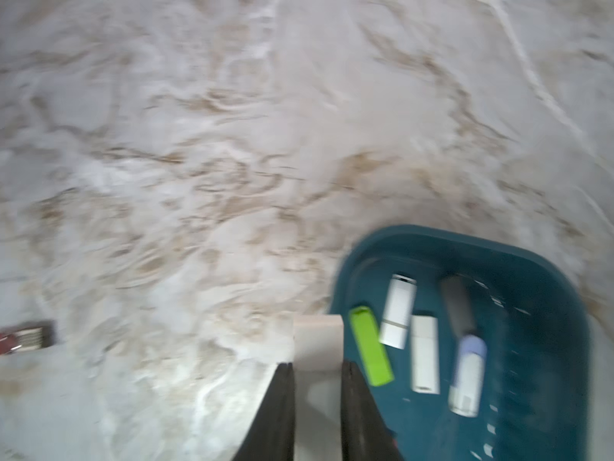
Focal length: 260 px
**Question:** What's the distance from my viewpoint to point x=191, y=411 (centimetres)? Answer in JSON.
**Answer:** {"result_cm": 22.6}

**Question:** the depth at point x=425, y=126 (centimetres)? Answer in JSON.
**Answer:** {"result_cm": 24.8}

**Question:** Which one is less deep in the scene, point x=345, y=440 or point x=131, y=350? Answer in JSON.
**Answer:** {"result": "point x=345, y=440"}

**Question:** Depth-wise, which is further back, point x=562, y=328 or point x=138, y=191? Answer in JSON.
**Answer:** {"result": "point x=138, y=191"}

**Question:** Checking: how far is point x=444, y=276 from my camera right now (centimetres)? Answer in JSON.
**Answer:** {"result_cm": 22.1}

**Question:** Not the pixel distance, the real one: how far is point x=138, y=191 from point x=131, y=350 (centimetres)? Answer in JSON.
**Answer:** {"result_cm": 13.6}

